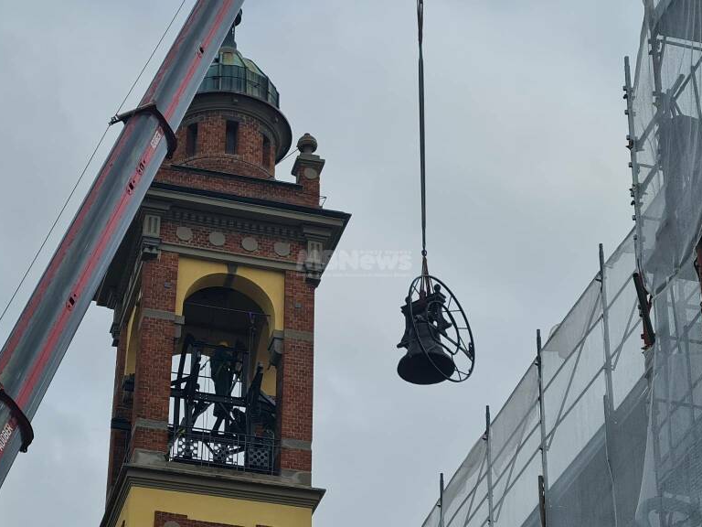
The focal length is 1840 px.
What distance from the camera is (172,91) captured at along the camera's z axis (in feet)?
77.6

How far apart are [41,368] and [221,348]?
52.9 ft

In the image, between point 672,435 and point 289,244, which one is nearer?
point 672,435

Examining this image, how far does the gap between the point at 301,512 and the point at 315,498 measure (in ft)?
1.21

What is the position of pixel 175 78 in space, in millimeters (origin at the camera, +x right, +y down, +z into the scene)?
(-2290, -2409, 23911)

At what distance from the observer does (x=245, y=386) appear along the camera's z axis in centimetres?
3507

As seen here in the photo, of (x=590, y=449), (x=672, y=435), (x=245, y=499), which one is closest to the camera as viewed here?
(x=672, y=435)

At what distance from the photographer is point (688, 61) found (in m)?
18.9

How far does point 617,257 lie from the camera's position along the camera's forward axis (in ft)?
70.7

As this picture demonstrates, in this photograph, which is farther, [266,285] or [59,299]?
[266,285]

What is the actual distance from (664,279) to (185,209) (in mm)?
18229

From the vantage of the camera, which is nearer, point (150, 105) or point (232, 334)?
point (150, 105)

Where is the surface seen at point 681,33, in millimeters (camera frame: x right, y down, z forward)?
(3480, -2421, 19337)

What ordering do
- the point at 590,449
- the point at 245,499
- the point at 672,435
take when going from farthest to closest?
1. the point at 245,499
2. the point at 590,449
3. the point at 672,435

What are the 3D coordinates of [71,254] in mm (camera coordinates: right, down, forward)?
(-3079, -96, 20256)

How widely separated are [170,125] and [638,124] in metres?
6.18

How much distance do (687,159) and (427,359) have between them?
5.22 m

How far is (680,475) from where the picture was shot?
55.2ft

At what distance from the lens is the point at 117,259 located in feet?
120

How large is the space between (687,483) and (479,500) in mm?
9836

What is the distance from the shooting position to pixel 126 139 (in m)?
22.6

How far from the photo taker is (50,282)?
65.2 ft

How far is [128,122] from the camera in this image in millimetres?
22943
